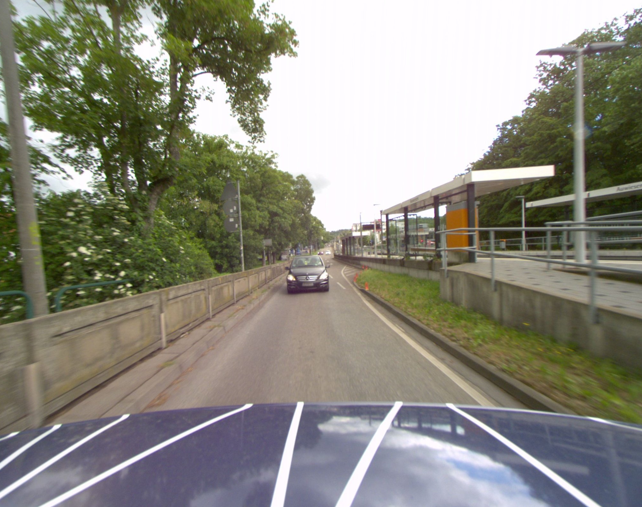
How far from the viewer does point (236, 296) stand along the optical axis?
8.82m

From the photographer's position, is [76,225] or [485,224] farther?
[485,224]

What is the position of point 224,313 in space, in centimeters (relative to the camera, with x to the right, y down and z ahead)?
(-261, 161, 766)

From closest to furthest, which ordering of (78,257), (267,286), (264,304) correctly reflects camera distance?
(78,257) → (264,304) → (267,286)

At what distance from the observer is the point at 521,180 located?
870 cm

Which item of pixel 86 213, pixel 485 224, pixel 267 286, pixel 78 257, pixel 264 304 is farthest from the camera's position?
pixel 485 224

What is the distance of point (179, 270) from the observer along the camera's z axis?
31.8 feet

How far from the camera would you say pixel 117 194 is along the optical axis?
8.46m

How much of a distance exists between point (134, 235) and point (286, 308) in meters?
5.22

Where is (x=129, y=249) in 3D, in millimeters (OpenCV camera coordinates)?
(-5548, -101, 8027)

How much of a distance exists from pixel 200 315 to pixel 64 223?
16.9 ft

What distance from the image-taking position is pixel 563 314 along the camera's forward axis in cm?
399

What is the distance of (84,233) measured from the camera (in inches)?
279

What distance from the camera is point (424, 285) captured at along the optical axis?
1152 cm

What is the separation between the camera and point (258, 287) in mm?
12449

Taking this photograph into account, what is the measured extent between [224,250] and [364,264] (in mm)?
11514

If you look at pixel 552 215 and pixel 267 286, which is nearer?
pixel 267 286

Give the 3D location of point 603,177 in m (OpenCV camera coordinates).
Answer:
(26.47, -7.15, 29.49)

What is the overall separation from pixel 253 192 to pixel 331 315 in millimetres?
24871

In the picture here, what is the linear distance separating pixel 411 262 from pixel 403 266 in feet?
2.28

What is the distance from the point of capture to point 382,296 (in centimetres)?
1014

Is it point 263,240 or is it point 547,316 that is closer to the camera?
point 547,316

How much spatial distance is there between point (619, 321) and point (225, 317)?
7.07 metres
